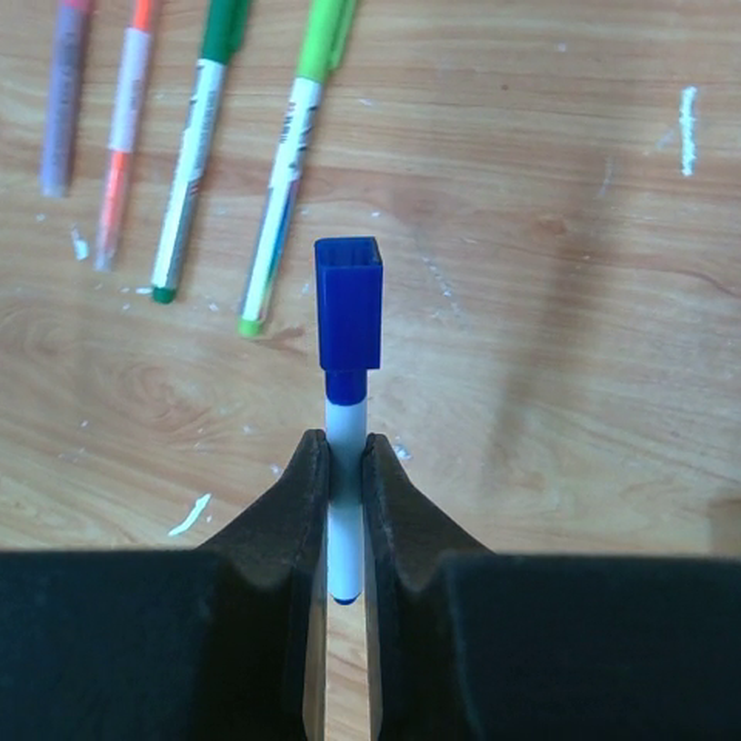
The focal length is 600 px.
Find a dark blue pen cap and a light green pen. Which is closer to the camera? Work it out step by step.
Dark blue pen cap: pixel (349, 261), depth ≈ 10.7 cm
Light green pen: pixel (329, 23), depth ≈ 21.2 cm
Comparison: 10.7 < 21.2
Answer: dark blue pen cap
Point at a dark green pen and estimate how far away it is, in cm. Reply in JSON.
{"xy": [181, 201], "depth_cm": 24.6}
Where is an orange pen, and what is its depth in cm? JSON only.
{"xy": [133, 70], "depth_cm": 24.7}
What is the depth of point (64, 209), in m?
0.28
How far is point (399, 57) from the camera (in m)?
0.21
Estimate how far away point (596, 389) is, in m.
0.20
